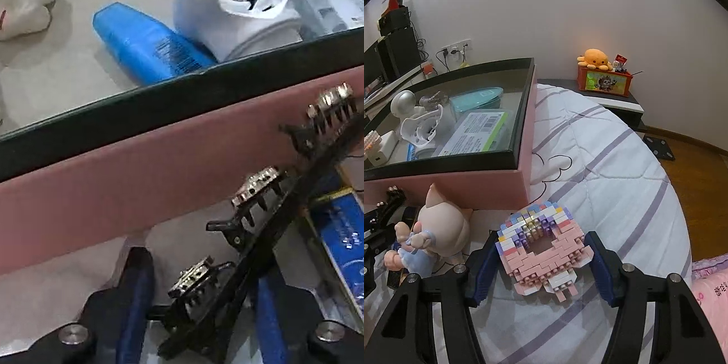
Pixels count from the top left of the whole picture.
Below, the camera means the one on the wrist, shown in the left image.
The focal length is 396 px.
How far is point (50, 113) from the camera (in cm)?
16.1
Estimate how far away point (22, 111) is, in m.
0.164
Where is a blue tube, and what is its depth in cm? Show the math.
Position in the image: (149, 43)
Endpoints: (131, 78), (163, 24)
Size in the image = sqrt((163 - 131)**2 + (78 - 24)**2) = 63 px
True size ~ 2.6 cm
Depth = focal length * true size / size in the image = 396 * 2.6 / 63 = 16.3 cm
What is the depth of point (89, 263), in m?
0.125
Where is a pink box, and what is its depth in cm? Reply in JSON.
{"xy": [142, 177], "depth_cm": 10.9}
